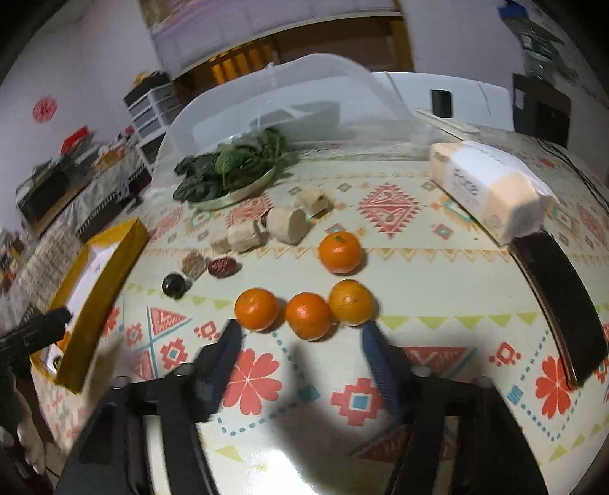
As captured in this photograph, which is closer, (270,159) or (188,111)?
(270,159)

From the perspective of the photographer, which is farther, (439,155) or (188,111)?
(188,111)

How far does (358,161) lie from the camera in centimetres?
33.9

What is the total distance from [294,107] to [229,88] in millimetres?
173

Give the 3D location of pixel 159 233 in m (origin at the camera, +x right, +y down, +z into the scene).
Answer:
(-0.246, -0.052, 0.353)

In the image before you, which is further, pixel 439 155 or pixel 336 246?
pixel 439 155

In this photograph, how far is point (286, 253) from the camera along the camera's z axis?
0.232 meters

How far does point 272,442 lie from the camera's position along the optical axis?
0.117 m

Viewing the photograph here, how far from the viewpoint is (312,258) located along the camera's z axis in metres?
0.219

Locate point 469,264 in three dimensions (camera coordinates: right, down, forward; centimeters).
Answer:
(14.8, 0.1, 16.6)

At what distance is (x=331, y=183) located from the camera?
0.307m

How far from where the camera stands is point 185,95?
3.936ft

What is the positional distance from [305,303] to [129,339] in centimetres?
21.4

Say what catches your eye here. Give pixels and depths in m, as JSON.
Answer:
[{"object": "patterned tabletop", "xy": [438, 267], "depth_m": 0.175}]

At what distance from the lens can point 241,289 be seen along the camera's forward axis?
0.215 metres

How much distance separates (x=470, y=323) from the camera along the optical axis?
133 millimetres

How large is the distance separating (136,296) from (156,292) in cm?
4.2

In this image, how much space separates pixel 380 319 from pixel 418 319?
0.029m
